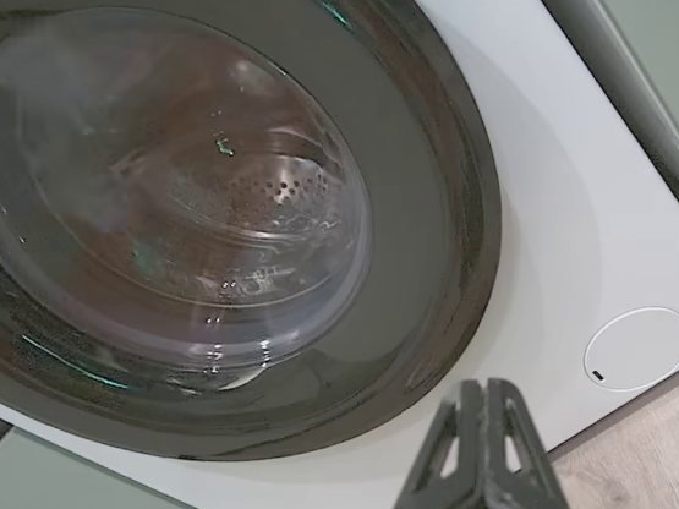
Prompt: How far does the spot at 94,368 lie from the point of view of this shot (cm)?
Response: 59.4 centimeters

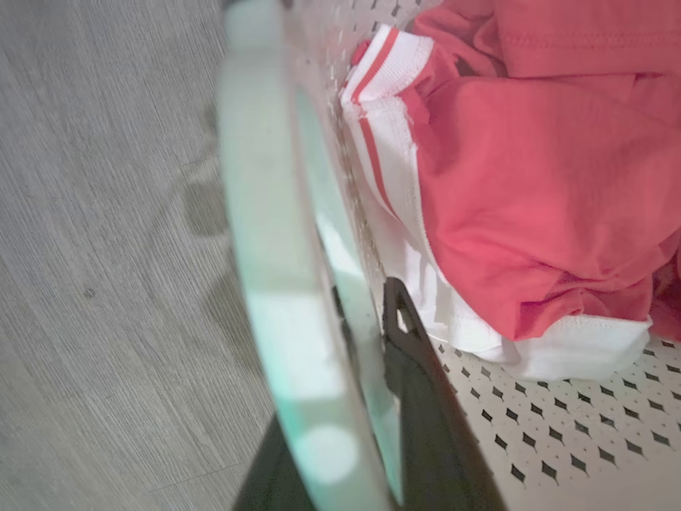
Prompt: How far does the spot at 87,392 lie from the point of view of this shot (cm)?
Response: 37.8 centimeters

